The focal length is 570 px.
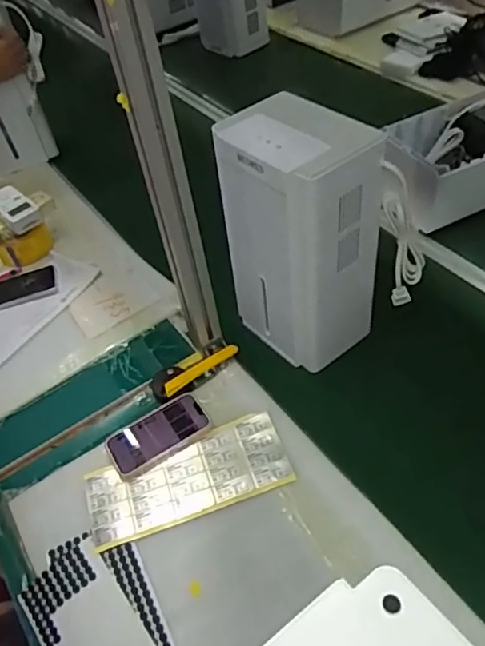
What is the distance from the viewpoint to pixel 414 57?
152.0 cm

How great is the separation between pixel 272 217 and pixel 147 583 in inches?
18.92

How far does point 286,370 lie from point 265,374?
3.9 cm

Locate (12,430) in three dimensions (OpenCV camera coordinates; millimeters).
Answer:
(-358, 168, 886)

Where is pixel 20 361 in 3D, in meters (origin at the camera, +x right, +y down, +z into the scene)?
(-0.380, 0.066, 0.976)

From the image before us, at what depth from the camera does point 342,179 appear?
0.675 meters

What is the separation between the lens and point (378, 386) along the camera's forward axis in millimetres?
983

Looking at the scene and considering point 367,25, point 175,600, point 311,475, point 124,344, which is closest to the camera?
point 175,600

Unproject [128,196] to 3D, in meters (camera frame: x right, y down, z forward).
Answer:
(-0.287, -0.319, 1.444)

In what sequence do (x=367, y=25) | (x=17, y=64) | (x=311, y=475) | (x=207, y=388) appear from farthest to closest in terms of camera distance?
(x=367, y=25) → (x=17, y=64) → (x=207, y=388) → (x=311, y=475)

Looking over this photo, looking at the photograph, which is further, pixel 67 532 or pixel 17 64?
pixel 17 64

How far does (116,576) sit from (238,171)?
53.0 cm

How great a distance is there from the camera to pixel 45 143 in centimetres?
139.4

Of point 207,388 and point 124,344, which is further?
point 124,344

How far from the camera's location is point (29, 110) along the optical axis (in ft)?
4.401

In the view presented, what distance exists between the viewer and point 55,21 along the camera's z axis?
89.18 inches

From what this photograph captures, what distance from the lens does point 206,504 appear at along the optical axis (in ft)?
2.497

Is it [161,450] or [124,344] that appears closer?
[161,450]

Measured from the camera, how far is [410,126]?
1.146 meters

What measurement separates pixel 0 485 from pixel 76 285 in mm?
398

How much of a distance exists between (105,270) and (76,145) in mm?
483

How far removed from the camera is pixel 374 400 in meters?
0.978

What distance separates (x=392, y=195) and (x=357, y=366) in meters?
0.349
